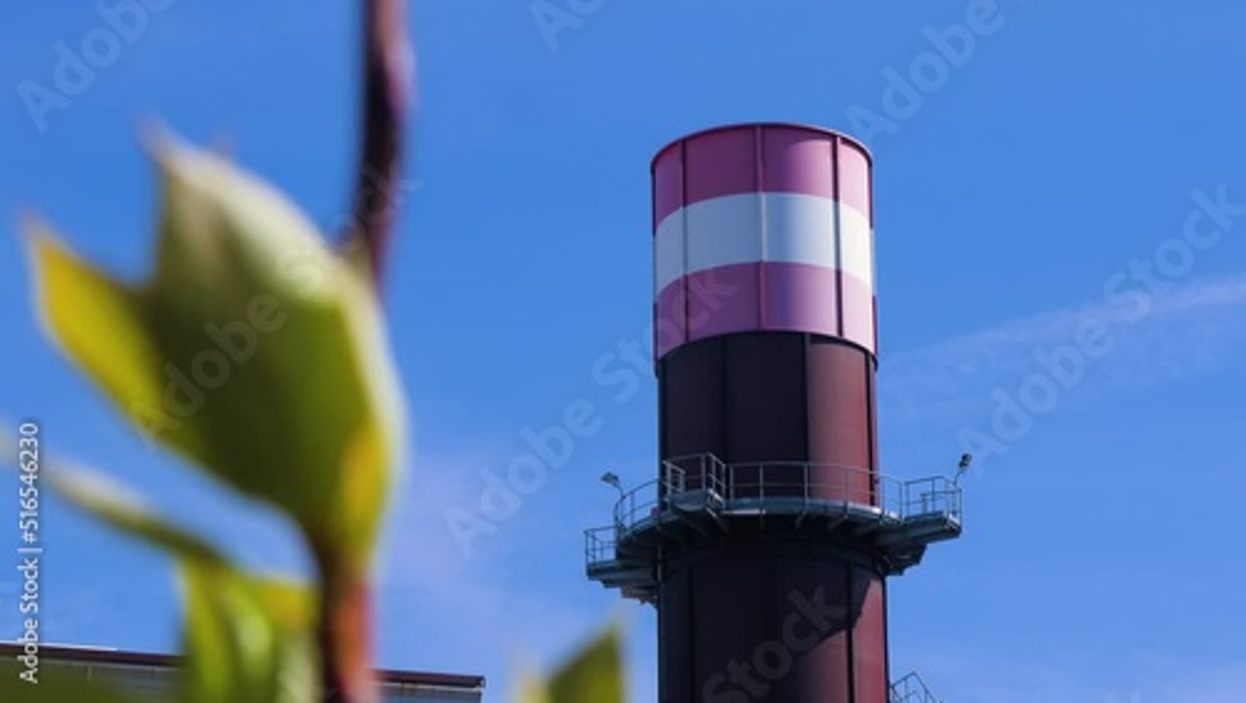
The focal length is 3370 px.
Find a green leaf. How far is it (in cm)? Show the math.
Pixel: (242, 350)
Edge pixels: (38, 225), (382, 514)
Span in pixels = sqrt((382 - 38)**2 + (514 - 225)**2) = 449 px
Real span ~ 4.5 cm
Depth = focal length * real span / span in pixels = 3370 * 4.5 / 449 = 33.8 cm
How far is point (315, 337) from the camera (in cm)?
33.8
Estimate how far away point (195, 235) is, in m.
0.331
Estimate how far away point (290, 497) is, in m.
0.341
